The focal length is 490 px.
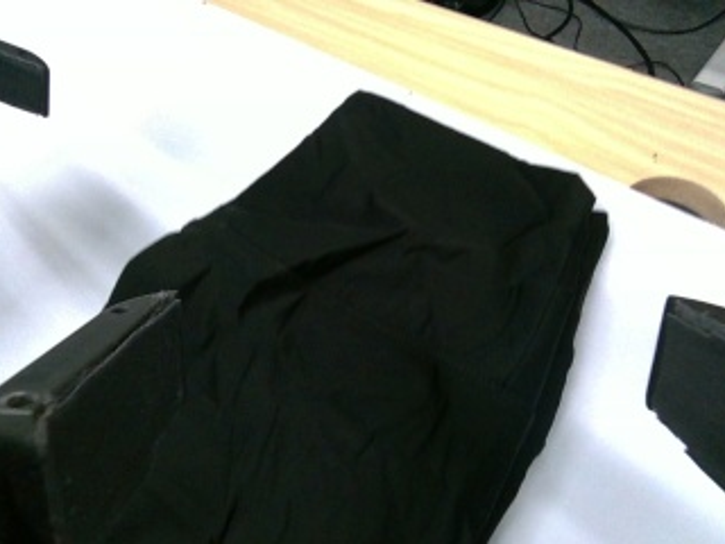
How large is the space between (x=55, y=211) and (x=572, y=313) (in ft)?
0.933

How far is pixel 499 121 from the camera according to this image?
0.289m

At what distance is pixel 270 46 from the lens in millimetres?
331

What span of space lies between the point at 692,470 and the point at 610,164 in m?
0.158

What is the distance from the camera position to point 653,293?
0.644 ft

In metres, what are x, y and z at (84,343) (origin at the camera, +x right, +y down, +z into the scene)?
(-0.036, 0.009, 0.064)

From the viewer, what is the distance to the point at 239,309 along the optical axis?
0.202 m

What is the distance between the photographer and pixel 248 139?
0.946 feet

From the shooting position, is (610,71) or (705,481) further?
(610,71)

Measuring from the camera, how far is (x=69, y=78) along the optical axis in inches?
14.15

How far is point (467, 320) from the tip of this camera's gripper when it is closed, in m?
0.077

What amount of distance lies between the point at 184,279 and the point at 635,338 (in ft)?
0.597

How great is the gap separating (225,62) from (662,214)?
0.279 metres

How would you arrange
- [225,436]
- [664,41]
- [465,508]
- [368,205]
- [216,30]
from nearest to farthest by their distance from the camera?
[465,508] → [225,436] → [368,205] → [216,30] → [664,41]

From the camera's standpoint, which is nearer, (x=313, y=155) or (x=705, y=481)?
(x=705, y=481)

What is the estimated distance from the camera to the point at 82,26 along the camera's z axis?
0.393 metres

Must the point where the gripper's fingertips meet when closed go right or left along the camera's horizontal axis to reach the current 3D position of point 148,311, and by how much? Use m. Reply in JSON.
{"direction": "left", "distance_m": 0.042}

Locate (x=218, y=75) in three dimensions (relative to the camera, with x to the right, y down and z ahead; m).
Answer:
(-0.095, -0.130, 0.326)

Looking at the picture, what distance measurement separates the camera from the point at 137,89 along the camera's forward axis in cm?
33.6

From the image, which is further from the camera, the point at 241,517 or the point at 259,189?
the point at 259,189

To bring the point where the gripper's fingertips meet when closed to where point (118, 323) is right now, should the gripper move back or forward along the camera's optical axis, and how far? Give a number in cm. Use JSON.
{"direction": "back", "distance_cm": 4.2}

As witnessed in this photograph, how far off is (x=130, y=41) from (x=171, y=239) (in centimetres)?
23.8

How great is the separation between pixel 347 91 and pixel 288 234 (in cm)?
12.4

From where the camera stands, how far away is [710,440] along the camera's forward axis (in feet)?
0.250

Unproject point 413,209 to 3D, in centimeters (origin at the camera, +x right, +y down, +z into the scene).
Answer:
(2.3, -2.9, 22.6)

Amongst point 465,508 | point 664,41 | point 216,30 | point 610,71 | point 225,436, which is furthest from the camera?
point 664,41

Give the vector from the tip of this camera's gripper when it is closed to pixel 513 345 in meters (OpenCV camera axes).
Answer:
(0.044, 0.020, 0.062)
